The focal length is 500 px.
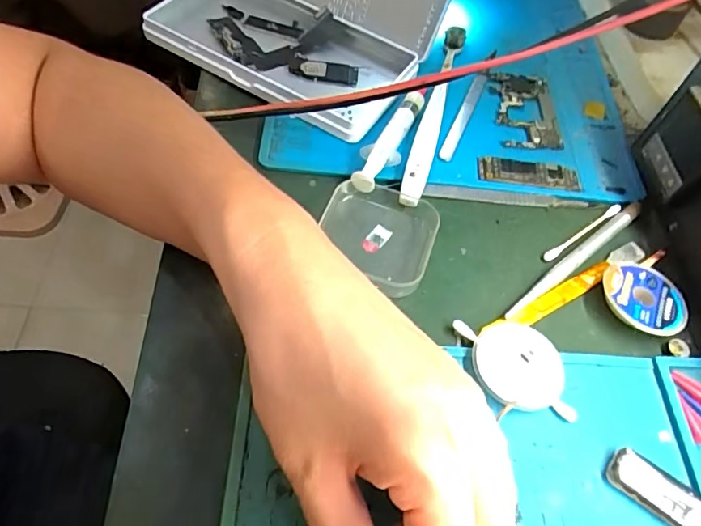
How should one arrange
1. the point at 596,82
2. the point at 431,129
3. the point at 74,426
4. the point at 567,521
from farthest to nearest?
the point at 74,426 > the point at 596,82 > the point at 431,129 > the point at 567,521

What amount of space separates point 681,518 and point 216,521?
7.72 inches

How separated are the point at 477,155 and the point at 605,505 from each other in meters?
0.208

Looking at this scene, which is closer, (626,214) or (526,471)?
(526,471)

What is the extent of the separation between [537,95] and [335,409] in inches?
11.70

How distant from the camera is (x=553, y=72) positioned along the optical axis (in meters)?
0.378

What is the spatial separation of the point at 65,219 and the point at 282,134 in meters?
0.980

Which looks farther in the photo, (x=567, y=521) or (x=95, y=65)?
(x=95, y=65)

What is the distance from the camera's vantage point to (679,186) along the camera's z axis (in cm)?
27.8

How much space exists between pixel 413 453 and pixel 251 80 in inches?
10.53

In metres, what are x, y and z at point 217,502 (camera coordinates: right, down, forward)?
(-0.055, 0.098, 0.203)

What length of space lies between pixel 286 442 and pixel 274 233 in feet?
0.243

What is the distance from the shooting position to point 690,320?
0.269 metres

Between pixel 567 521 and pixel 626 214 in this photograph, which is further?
pixel 626 214

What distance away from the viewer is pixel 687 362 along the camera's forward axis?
10.09 inches

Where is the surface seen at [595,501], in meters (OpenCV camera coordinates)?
(0.107, 0.104, 0.217)

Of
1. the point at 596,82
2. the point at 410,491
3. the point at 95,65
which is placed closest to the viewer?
the point at 410,491

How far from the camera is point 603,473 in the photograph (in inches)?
8.79

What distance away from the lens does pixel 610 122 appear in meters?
0.354

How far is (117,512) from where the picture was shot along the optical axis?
0.636 ft

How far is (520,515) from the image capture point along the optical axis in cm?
21.3

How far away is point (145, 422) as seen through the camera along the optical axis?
220mm

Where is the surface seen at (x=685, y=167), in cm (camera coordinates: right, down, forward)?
(18.2, -5.2, 27.5)
